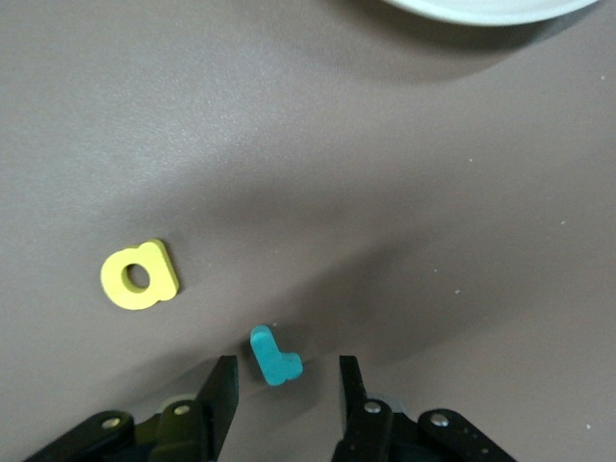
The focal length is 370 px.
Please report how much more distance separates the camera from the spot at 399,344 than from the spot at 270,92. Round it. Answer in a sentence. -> The depth offset of the spot at 399,344 relative to the spot at 270,92 is 3 centimeters.
